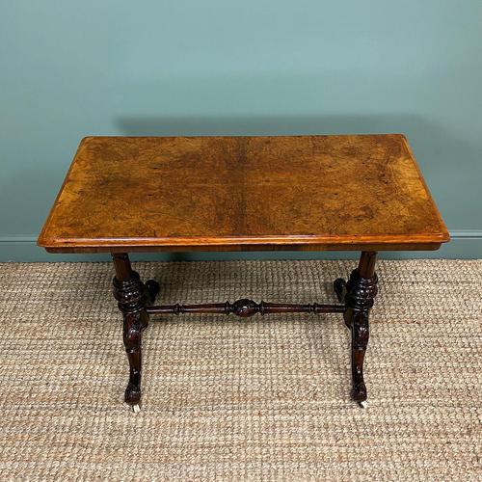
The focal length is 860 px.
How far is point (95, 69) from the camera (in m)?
2.680
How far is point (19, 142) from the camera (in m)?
2.857
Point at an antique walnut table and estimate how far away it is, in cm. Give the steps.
Pixel: (243, 215)
Edge pixels: (49, 215), (440, 215)
Apparent span = 440 − 49 = 391 px
True span ≈ 108.2 cm
Depth = focal length × true span / apparent span = 860 × 108.2 / 391 = 238.0 cm
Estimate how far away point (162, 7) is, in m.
2.550
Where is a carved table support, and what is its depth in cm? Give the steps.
Pixel: (133, 320)
Edge pixels: (123, 253), (137, 411)
Apparent span = √((137 − 123)² + (411 − 253)²) = 159 px
True span ≈ 48.1 cm
Depth = focal length × true span / apparent span = 860 × 48.1 / 159 = 260.2 cm
